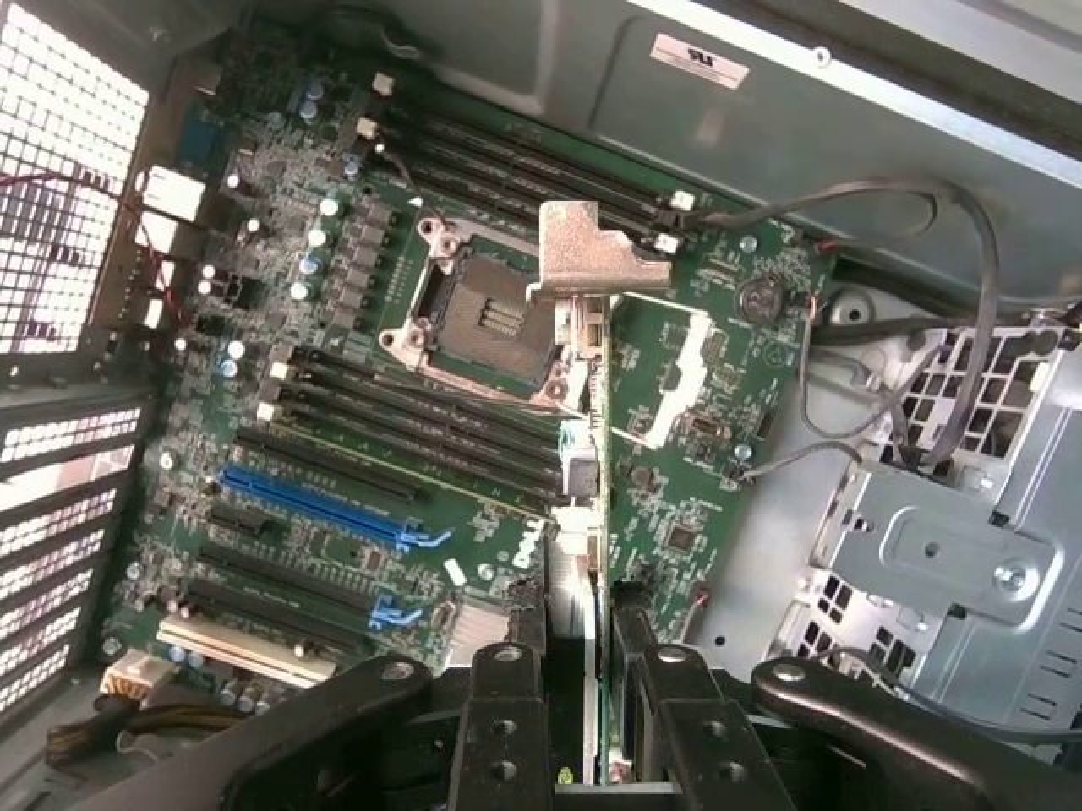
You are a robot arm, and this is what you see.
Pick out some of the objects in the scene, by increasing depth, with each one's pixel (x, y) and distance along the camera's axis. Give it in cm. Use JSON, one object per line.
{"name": "black cable", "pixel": [937, 193], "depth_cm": 22.4}
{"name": "black cable", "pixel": [65, 744], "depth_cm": 26.9}
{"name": "black cable", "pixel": [893, 399], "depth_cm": 33.4}
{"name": "black cable", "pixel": [825, 335], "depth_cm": 33.8}

